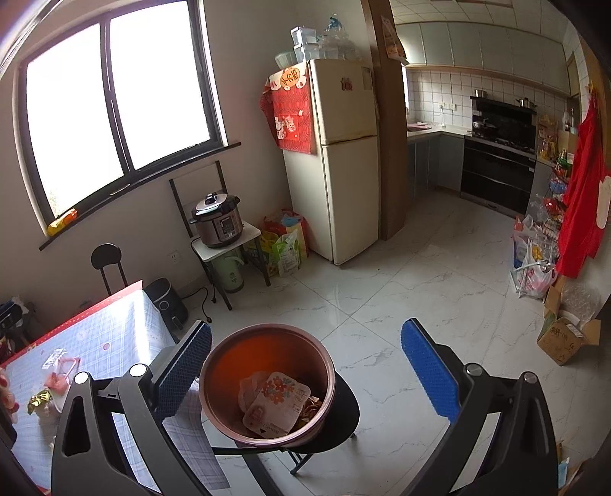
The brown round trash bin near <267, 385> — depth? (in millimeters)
The distance between the lens and the brown round trash bin near <267, 385> is 482 mm.
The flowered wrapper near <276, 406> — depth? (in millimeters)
The distance between the lens and the flowered wrapper near <276, 406> is 442 mm.
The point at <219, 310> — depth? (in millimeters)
The distance between the lens and the point at <219, 310> is 1468 mm.
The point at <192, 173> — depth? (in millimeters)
The distance between the lens and the point at <192, 173> is 1336 mm.
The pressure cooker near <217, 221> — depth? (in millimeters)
The distance between the lens and the pressure cooker near <217, 221> is 1185 mm.
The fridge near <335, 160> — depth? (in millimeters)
The distance between the lens and the fridge near <335, 160> is 1249 mm.
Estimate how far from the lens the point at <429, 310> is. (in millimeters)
Seen from the camera, the point at <429, 310> lies at a depth of 1225 mm.
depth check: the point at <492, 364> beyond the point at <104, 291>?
Nope.
